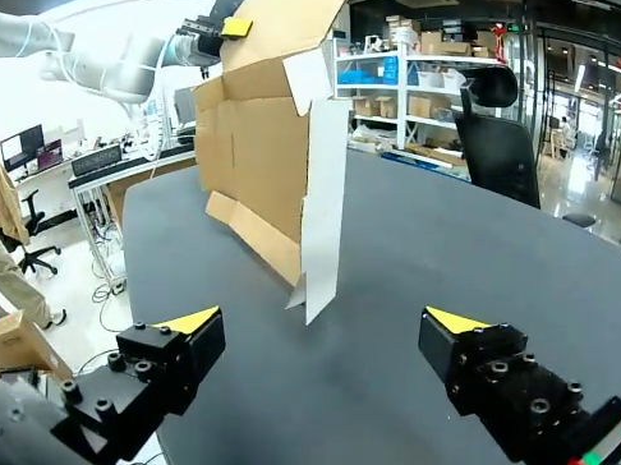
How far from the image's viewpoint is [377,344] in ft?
0.700

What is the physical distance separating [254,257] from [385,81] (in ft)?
10.344

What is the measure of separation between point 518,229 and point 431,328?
1.352ft

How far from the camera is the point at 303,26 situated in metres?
0.161

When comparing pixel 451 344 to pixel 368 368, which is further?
pixel 368 368

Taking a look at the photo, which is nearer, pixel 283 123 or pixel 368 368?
pixel 368 368

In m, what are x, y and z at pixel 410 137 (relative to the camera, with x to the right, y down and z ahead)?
(1.198, -1.140, 2.928)

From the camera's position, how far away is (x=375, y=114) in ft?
10.106

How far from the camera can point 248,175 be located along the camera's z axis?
32.7 cm

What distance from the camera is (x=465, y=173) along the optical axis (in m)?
2.179

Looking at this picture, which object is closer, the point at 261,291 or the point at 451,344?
the point at 451,344

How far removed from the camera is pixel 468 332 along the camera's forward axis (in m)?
0.075

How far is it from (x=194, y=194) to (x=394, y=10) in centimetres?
417.0

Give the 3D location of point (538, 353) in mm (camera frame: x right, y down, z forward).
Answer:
(210, 118, 164)

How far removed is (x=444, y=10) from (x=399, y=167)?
4.175m

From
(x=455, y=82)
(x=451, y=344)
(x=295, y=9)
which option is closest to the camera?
(x=451, y=344)

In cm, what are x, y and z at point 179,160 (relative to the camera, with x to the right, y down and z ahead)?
(-72.4, -38.7, 131.7)

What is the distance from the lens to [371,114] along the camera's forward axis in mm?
3099

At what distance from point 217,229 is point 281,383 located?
284 millimetres

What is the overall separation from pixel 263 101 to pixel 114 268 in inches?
62.30

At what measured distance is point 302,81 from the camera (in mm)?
144

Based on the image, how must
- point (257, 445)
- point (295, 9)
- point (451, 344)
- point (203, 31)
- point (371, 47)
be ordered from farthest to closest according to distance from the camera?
point (371, 47), point (203, 31), point (295, 9), point (257, 445), point (451, 344)

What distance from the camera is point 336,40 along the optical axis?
314.5 centimetres
